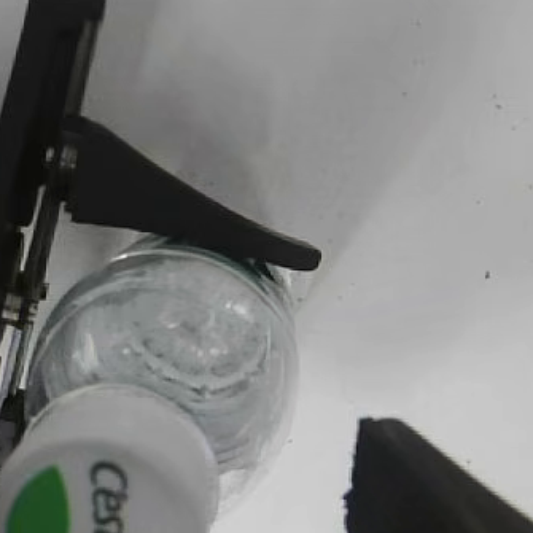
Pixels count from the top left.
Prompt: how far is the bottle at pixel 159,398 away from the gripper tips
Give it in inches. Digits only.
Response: 0.5

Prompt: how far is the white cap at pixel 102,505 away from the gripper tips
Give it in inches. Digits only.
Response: 0.7

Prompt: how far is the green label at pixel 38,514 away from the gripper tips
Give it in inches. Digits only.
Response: 0.9

